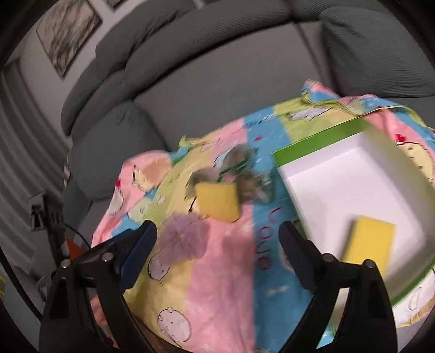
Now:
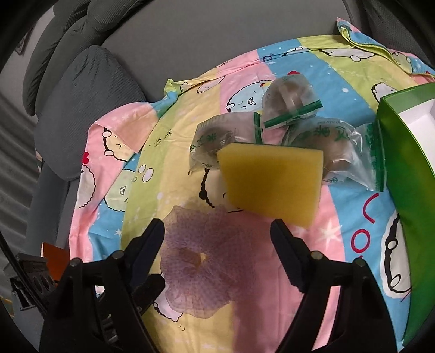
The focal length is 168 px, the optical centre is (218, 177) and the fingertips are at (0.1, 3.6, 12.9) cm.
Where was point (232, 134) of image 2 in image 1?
[205, 178]
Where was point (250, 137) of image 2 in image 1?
[214, 180]
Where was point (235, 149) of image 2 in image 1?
[201, 185]
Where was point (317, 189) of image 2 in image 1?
[235, 204]
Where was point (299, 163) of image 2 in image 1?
[226, 192]
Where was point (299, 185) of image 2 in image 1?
[226, 202]
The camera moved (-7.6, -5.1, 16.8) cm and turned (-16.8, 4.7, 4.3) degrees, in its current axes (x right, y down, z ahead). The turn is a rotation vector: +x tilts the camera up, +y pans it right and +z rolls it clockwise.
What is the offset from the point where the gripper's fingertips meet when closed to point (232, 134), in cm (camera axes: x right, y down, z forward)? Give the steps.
In image 1: (205, 178)
Lens distortion: small
Without the rotation = (205, 178) rotated by (16.8, -4.7, -4.3) degrees = (188, 129)
Parallax in x = 188 - 232 = -44 px
Pixels from centre = 188 - 218 = -30 px
Depth = (focal length * move right - pixels from centre * move ahead) / parallax = (168 * (-7.6) - (-30) * 16.8) / (-44) = (-1276.8 - (-504)) / (-44) = -772.8 / (-44) = 17.6 cm
Right of the camera = (x - centre x) * depth / focal length = (232 - 218) * 17.6 / 168 = 1.5 cm
Down from the camera = (y - centre y) * depth / focal length = (134 - 177) * 17.6 / 168 = -4.5 cm
Offset = (right, down, depth) - fingertips = (1.5, -4.5, 17.6) - (0.1, 3.6, 12.9) = (1.4, -8.1, 4.7) cm
Between the fingers? no
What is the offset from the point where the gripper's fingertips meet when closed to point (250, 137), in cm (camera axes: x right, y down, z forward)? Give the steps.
In image 1: (214, 180)
Lens distortion: small
Without the rotation = (214, 180) rotated by (16.8, -4.7, -4.3) degrees = (198, 130)
Parallax in x = 198 - 250 = -52 px
Pixels from centre = 198 - 218 = -20 px
Depth = (focal length * move right - pixels from centre * move ahead) / parallax = (168 * (-7.6) - (-20) * 16.8) / (-52) = (-1276.8 - (-336)) / (-52) = -940.8 / (-52) = 18.1 cm
Right of the camera = (x - centre x) * depth / focal length = (250 - 218) * 18.1 / 168 = 3.4 cm
Down from the camera = (y - centre y) * depth / focal length = (137 - 177) * 18.1 / 168 = -4.3 cm
Offset = (right, down, depth) - fingertips = (3.4, -4.3, 18.1) - (0.1, 3.6, 12.9) = (3.3, -7.9, 5.2) cm
Between the fingers? no
